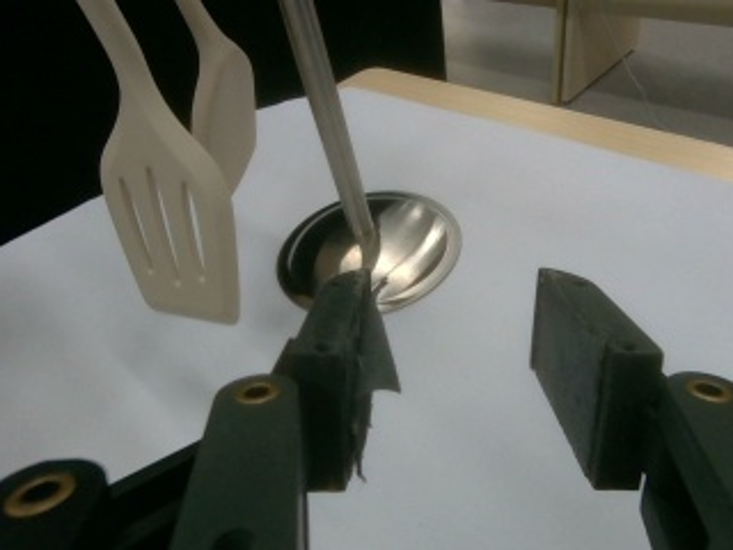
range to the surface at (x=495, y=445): 25.6 cm
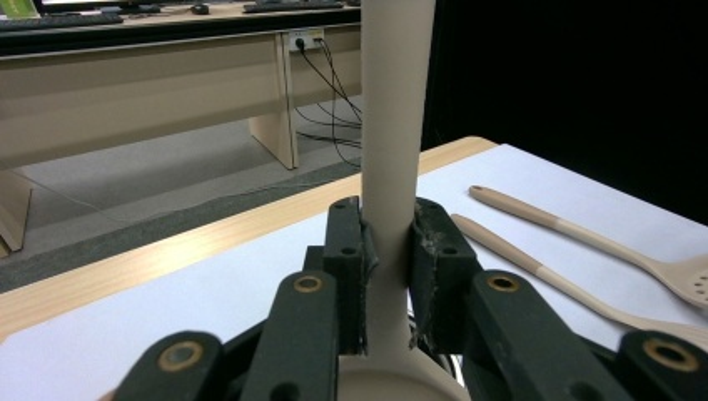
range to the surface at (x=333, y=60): 172.0 cm
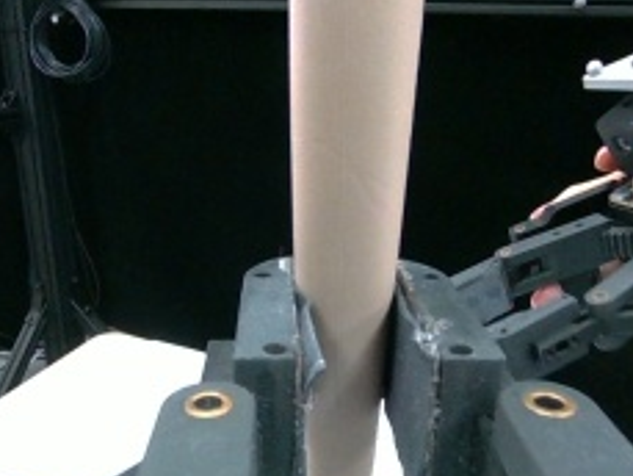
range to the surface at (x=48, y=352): 153.1 cm
